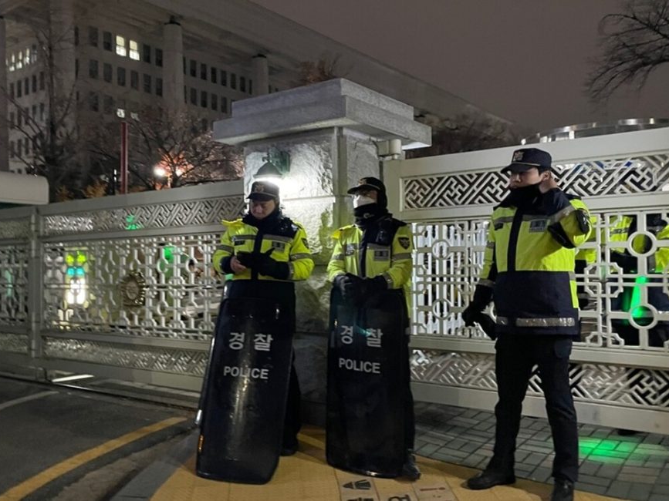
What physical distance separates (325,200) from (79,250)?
141 inches

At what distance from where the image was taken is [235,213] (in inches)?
232

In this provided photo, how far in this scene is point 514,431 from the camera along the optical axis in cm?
387

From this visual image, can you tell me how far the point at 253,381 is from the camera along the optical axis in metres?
4.18

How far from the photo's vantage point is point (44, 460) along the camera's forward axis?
475 centimetres

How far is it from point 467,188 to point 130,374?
4.07 meters

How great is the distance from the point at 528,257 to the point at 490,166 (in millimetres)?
1157

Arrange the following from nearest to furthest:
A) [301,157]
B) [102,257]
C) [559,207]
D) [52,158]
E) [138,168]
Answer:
[559,207] < [301,157] < [102,257] < [52,158] < [138,168]

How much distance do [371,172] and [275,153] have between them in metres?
0.82

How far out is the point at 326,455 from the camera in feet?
14.4

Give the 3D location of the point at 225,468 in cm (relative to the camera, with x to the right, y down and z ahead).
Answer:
(-69, 138, 403)

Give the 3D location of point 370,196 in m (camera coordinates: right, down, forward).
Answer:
(0.24, -0.36, 4.27)

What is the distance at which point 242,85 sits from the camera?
60.0 metres

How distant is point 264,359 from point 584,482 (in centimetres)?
213

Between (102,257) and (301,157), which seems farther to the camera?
(102,257)

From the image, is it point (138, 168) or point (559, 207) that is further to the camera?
point (138, 168)

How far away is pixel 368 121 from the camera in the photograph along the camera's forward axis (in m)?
5.02

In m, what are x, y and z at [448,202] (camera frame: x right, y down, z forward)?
(0.85, -0.36, 4.82)

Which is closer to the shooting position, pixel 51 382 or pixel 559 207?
pixel 559 207

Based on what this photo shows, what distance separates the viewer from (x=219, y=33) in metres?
50.3

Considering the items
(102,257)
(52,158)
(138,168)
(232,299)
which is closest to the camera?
(232,299)

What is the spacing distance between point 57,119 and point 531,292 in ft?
73.5

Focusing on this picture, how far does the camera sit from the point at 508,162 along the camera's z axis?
4538 millimetres
